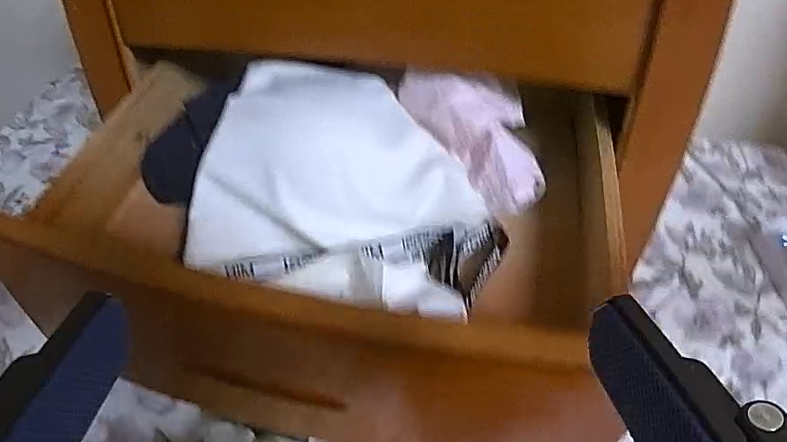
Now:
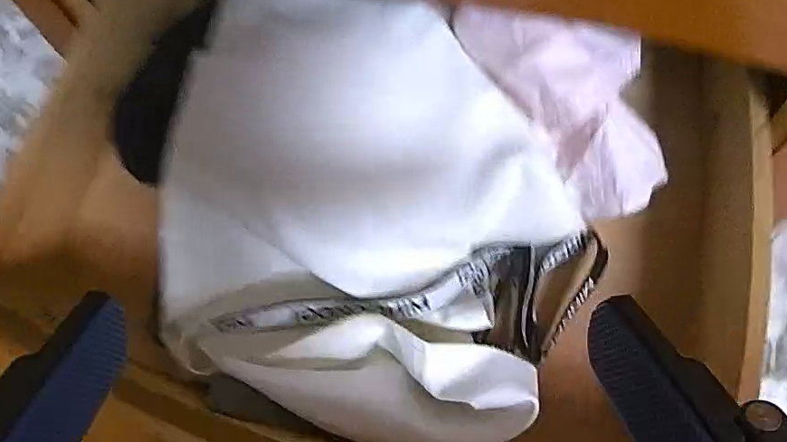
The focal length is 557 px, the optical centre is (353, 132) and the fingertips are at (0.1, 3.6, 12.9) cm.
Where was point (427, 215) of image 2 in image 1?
[380, 202]
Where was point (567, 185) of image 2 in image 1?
[476, 190]
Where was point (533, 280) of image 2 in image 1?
[455, 257]
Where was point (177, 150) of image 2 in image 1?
[211, 153]
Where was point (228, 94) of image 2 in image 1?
[249, 119]
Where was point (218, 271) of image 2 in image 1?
[231, 237]
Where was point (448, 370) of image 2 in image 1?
[399, 289]
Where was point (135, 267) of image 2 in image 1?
[154, 252]
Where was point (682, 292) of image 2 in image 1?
[570, 272]
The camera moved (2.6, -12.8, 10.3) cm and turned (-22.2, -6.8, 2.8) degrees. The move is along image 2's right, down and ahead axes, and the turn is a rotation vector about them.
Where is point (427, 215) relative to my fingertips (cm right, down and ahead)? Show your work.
Same point in image 1: (380, 202)
Lens distortion: small
With the camera's turn undone = (380, 202) rotated by (22.2, 6.8, -2.8) degrees = (448, -22)
Disparity in y = -22 - 215 = -237 px
Pixels from centre = -22 - 132 = -154 px
Depth = (focal length * move down - pixels from centre * move ahead) / disparity = (557 * (-12.8) - (-154) * 10.3) / (-237) = (-7129.6 - (-1586.2)) / (-237) = -5543.4 / (-237) = 23.4 cm
Right of the camera = (x - centre x) * depth / focal length = (427 - 353) * 23.4 / 557 = 3.1 cm
Down from the camera = (y - centre y) * depth / focal length = (215 - 132) * 23.4 / 557 = 3.5 cm
Offset = (right, down, depth) - fingertips = (3.1, 3.5, 23.4) - (0.1, 3.6, 12.9) = (3.0, -0.1, 10.5) cm
Would closing now pinch that exact spot? no
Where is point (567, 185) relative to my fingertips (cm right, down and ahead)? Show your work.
Same point in image 1: (476, 190)
Lens distortion: small
With the camera's turn undone = (476, 190) rotated by (22.2, 6.8, -2.8) degrees = (552, -41)
Disparity in y = -41 - 185 = -226 px
Pixels from centre = -41 - 132 = -173 px
Depth = (focal length * move down - pixels from centre * move ahead) / disparity = (557 * (-12.8) - (-173) * 10.3) / (-226) = (-7129.6 - (-1781.9)) / (-226) = -5347.7 / (-226) = 23.7 cm
Right of the camera ~ 9.6 cm
Down from the camera ~ 2.4 cm
Offset = (right, down, depth) - fingertips = (9.6, 2.4, 23.7) - (0.1, 3.6, 12.9) = (9.5, -1.2, 10.8) cm
Would closing now pinch that exact spot? no
